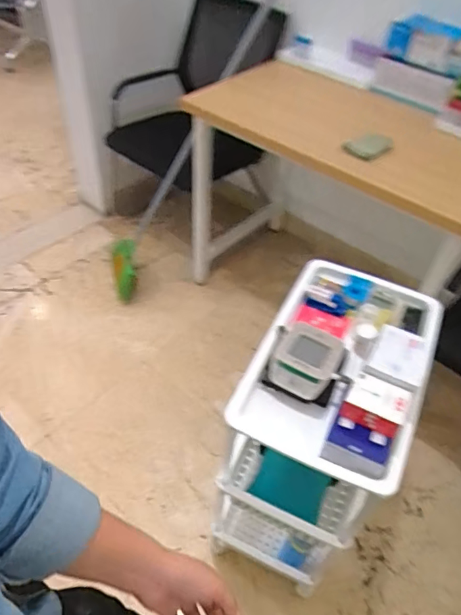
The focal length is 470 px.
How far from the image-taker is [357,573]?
1168mm

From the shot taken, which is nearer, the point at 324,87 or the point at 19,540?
the point at 19,540

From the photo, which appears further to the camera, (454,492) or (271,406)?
(454,492)

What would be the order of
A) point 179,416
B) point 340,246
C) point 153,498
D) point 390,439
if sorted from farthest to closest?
point 340,246 → point 179,416 → point 153,498 → point 390,439

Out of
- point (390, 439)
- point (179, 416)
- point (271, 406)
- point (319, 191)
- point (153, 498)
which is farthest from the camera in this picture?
point (319, 191)

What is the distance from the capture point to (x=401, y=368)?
71.3 cm

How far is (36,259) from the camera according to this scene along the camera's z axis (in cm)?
188.0

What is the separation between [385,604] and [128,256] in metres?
1.358

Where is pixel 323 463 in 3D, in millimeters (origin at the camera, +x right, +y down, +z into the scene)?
(139, 234, 699)

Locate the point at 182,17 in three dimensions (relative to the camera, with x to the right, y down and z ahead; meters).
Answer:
(-0.165, -0.974, 1.654)

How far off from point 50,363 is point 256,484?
916 millimetres

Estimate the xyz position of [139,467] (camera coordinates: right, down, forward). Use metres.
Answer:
(-0.265, 0.463, 1.332)

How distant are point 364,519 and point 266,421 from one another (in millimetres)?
719

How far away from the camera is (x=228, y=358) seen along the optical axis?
5.155 ft

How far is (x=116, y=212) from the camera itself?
2103 mm

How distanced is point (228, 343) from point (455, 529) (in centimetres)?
86.0

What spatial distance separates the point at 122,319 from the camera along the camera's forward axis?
1.690 metres

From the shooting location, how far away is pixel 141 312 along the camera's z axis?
5.642ft

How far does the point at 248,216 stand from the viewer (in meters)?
1.911

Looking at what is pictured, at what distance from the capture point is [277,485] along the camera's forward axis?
99.0 centimetres

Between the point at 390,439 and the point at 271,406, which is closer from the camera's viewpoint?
the point at 390,439

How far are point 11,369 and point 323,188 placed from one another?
1.313 metres

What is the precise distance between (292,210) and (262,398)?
4.265 feet
